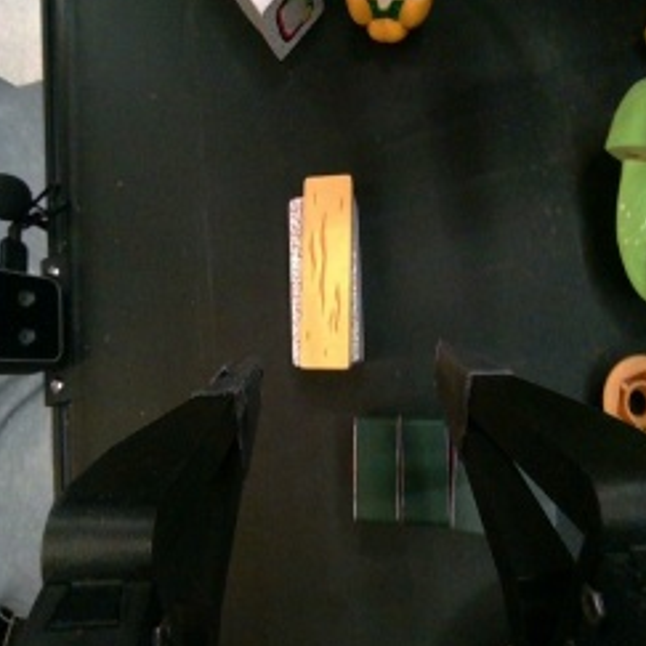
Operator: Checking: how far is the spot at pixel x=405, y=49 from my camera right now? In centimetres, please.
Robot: 24.6 centimetres
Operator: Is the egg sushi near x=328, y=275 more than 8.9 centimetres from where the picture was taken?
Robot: yep
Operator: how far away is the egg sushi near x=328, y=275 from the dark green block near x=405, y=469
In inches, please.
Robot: 3.2 inches
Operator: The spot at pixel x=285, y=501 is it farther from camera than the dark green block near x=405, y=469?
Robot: yep
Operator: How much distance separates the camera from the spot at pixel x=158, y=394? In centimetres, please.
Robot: 25.9 centimetres
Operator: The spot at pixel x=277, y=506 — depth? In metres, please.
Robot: 0.243 metres
